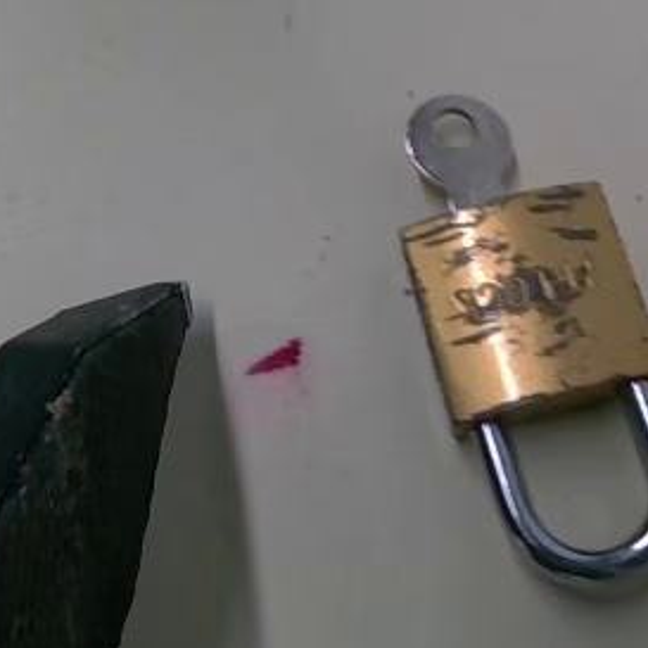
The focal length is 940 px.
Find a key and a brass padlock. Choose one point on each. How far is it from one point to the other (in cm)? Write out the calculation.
Key: pixel (459, 153), depth: about 11.3 cm
Brass padlock: pixel (535, 302), depth: about 9.9 cm
Gap in the image plane: about 1.8 cm
Depth gap = 11.3 - 9.9 = 1.4 cm
Total distance = sqrt(gap in the image plane^2 + depth gap^2) = sqrt(1.8^2 + 1.4^2) = 2.3 cm
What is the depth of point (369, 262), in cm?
11.0
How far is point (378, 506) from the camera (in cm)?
9.8
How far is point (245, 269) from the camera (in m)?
0.109
